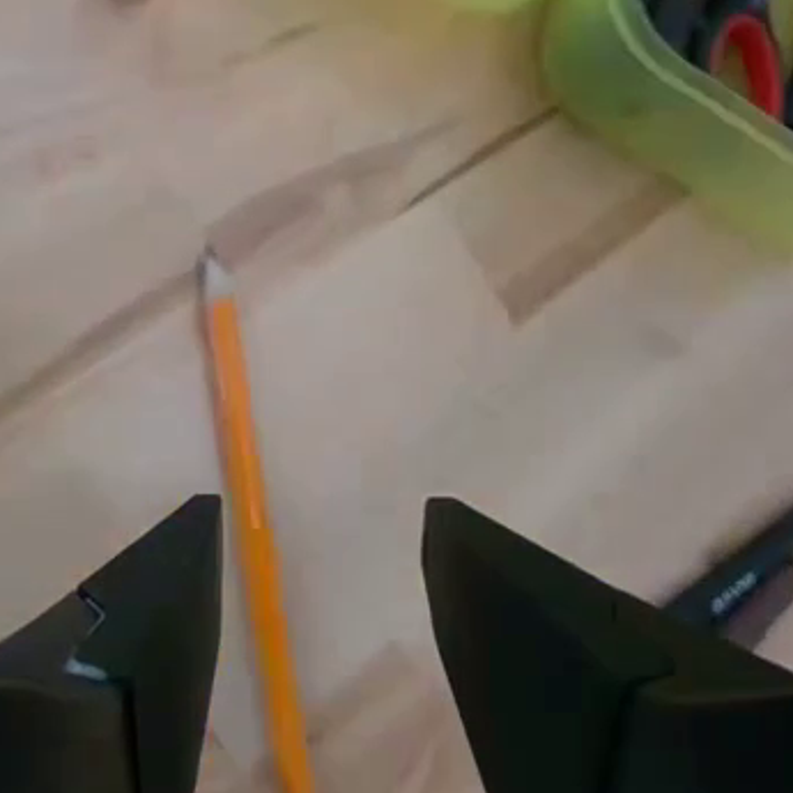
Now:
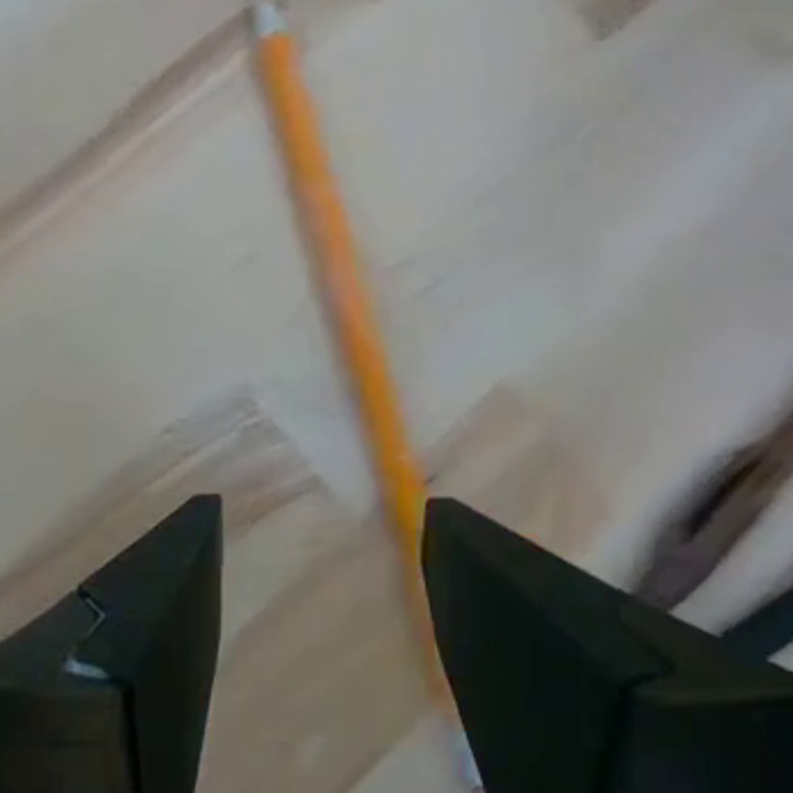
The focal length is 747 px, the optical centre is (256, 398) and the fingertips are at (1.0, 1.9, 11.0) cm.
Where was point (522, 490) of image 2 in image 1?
[405, 746]
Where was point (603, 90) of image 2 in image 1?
[511, 369]
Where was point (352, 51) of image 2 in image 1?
[290, 316]
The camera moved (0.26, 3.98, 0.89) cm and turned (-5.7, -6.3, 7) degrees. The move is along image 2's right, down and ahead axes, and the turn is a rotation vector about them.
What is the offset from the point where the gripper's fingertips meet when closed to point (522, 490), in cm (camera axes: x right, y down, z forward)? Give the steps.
In image 1: (405, 746)
Lens distortion: small
Without the rotation = (405, 746) rotated by (5.7, 6.3, -7) degrees = (522, 643)
Parallax in y = 643 - 490 = 153 px
Pixels from centre = 643 - 398 = 245 px
Depth = (focal length * move down - pixels from centre * move ahead) / parallax = (747 * 3.98 - 245 * 0.89) / 153 = (2973.06 - 218.05) / 153 = 2755.01 / 153 = 18.0 cm
Right of the camera = (x - centre x) * depth / focal length = (522 - 256) * 18.0 / 747 = 6.4 cm
Down from the camera = (y - centre y) * depth / focal length = (490 - 398) * 18.0 / 747 = 2.2 cm
Offset = (right, down, depth) - fingertips = (6.4, 2.2, 18.0) - (1.0, 1.9, 11.0) = (5.4, 0.3, 7.0) cm
Would closing now pinch that exact spot? no
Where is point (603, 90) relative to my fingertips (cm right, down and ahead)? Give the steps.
In image 1: (511, 369)
Lens distortion: small
Without the rotation = (511, 369) rotated by (5.7, 6.3, -7) degrees = (600, 253)
Parallax in y = 253 - 90 = 163 px
Pixels from centre = 253 - 398 = -145 px
Depth = (focal length * move down - pixels from centre * move ahead) / parallax = (747 * 3.98 - (-145) * 0.89) / 163 = (2973.06 - (-129.05)) / 163 = 3102.11 / 163 = 19.0 cm
Right of the camera = (x - centre x) * depth / focal length = (603 - 256) * 19.0 / 747 = 8.8 cm
Down from the camera = (y - centre y) * depth / focal length = (90 - 398) * 19.0 / 747 = -7.8 cm
Offset = (right, down, depth) - fingertips = (8.8, -7.8, 19.0) - (1.0, 1.9, 11.0) = (7.8, -9.7, 8.0) cm
Would closing now pinch that exact spot? no
